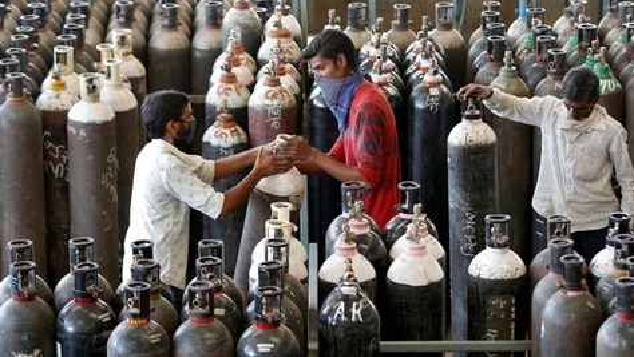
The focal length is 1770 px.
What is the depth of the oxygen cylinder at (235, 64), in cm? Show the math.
Endpoints: (230, 36), (250, 90)
Actual span ≈ 25.9 cm
Apparent span = √((250 − 230)² + (90 − 36)²) = 58 px
Distance = focal length × actual span ÷ apparent span = 1770 × 25.9 ÷ 58 = 790.4 cm
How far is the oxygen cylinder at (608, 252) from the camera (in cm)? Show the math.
Endpoints: (624, 212), (592, 288)
Actual span ≈ 27.0 cm
Apparent span = √((624 − 592)² + (288 − 212)²) = 82 px
Distance = focal length × actual span ÷ apparent span = 1770 × 27.0 ÷ 82 = 582.8 cm
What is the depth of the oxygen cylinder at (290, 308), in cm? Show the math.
Endpoints: (262, 262), (303, 350)
Actual span ≈ 29.9 cm
Apparent span = √((303 − 262)² + (350 − 262)²) = 97 px
Distance = focal length × actual span ÷ apparent span = 1770 × 29.9 ÷ 97 = 545.6 cm
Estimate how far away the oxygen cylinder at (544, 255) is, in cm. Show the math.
Endpoints: (560, 215), (531, 291)
Actual span ≈ 26.8 cm
Apparent span = √((560 − 531)² + (291 − 215)²) = 81 px
Distance = focal length × actual span ÷ apparent span = 1770 × 26.8 ÷ 81 = 585.6 cm
